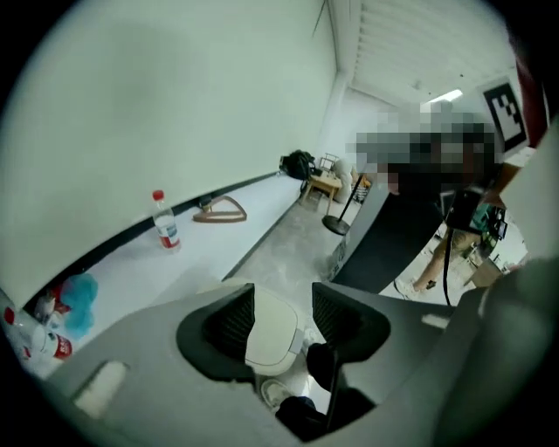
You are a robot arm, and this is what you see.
### How far from the camera would you say pixel 289,294 is in centimeters? Use a full sentence.
The z-distance from the camera to pixel 289,294 is 79.4cm.

### Verify: pixel 314,241 has smaller depth from the camera than pixel 349,172. Answer yes or no.
Yes.

### Say whether pixel 253,215 is located less than 33cm from the camera that shot this. Answer yes or no.
No.

### Where along the depth axis is pixel 169,297, counting from the camera in centimeters? Use a full sentence.
As far as I can tell, pixel 169,297 is 30.9cm from the camera.

